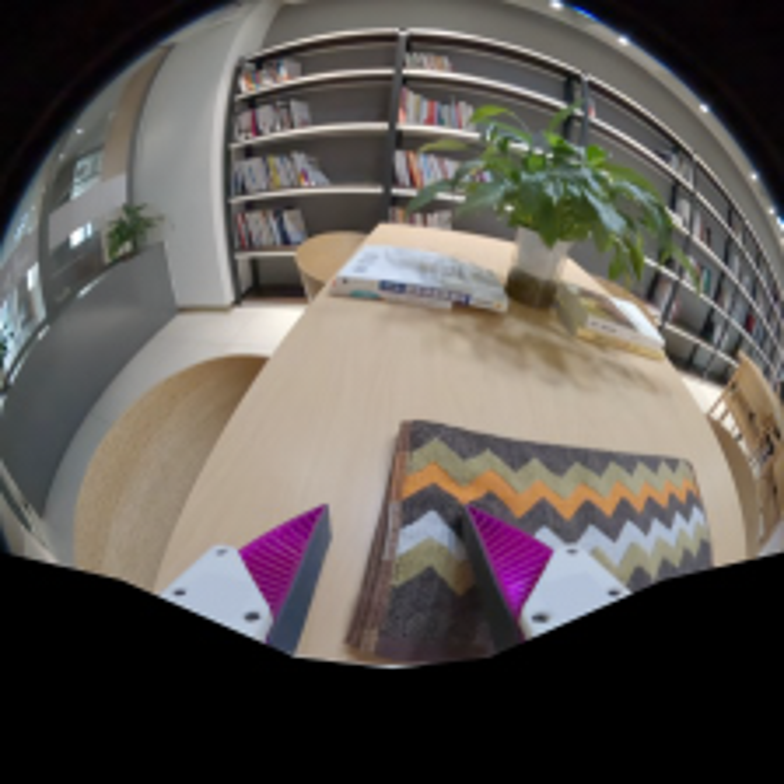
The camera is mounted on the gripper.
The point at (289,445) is 0.0 cm above the tabletop.
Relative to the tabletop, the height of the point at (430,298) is 1.8 cm.
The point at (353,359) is 0.0 cm above the tabletop.
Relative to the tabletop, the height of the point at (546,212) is 17.9 cm.
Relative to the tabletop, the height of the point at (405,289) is 2.6 cm.
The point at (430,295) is 2.2 cm above the tabletop.
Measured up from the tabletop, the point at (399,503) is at 1.7 cm.
